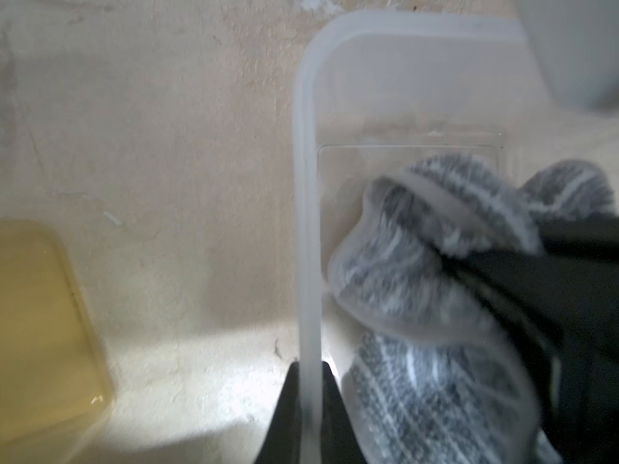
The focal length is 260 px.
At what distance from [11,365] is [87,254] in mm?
56

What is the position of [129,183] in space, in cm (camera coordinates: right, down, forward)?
(-8.3, -2.1, 12.1)

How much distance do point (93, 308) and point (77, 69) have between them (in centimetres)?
10.2

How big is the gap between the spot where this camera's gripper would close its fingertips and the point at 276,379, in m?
0.05

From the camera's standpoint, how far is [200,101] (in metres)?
0.12

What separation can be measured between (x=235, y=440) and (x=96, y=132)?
6.09 inches

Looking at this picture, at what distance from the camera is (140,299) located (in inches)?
4.90

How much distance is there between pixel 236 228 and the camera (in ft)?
0.42

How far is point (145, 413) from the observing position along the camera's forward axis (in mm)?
128

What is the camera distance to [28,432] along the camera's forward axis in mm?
121

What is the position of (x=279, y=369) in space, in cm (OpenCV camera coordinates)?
(-1.5, 6.6, 13.5)

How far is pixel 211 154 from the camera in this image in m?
0.12

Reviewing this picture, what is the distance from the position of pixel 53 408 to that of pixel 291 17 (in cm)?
20.6

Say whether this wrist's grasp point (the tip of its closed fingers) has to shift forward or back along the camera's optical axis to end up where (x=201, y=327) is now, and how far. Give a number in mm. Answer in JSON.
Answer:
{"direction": "forward", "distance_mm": 32}

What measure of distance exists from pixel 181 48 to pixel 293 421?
0.15 meters

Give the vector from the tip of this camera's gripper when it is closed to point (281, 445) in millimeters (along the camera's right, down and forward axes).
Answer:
(-7, -2, -35)

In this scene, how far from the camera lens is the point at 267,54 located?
0.409 feet

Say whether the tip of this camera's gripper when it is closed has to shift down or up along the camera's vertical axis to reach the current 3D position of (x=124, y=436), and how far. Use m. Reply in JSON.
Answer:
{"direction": "down", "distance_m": 0.044}

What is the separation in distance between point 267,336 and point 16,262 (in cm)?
11.6

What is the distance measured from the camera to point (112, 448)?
0.13 metres

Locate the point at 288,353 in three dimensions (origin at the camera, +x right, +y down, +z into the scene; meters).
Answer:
(-0.011, 0.058, 0.135)

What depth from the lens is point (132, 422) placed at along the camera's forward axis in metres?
0.13
